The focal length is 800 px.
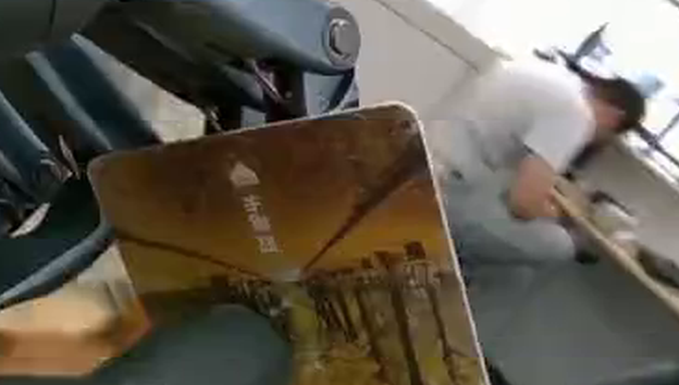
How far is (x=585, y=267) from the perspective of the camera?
240.4 cm

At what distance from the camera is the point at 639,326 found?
7.532ft

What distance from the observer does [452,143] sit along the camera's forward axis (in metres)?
2.055

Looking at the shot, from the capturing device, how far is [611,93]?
2130mm

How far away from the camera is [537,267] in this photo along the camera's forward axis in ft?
7.101

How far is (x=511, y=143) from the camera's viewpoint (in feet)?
6.653

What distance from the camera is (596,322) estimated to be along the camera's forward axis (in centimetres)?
236.0

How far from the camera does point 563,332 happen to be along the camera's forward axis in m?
2.408

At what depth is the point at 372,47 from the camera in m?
0.456
